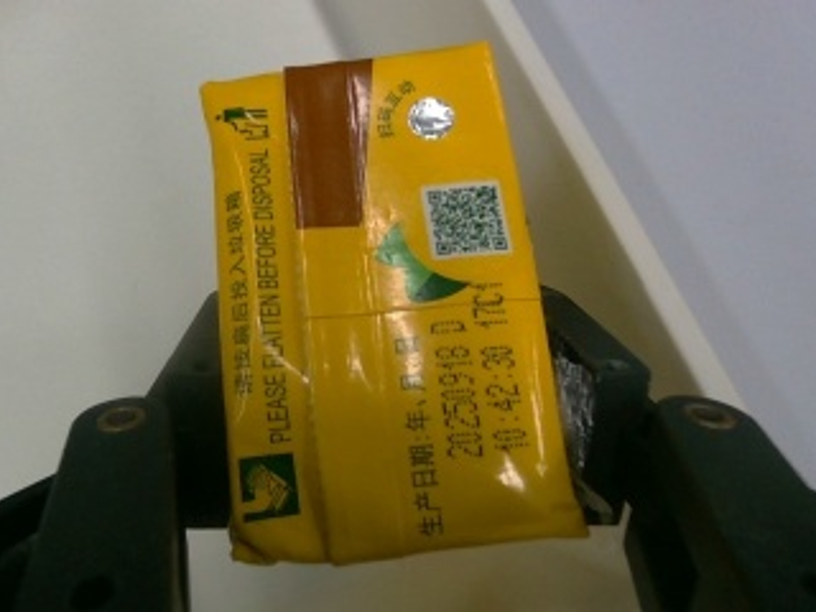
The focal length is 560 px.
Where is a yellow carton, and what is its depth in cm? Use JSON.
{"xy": [399, 457], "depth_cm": 7.0}
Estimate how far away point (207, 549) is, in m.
0.16
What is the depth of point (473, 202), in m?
0.08
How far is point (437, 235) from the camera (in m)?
0.07
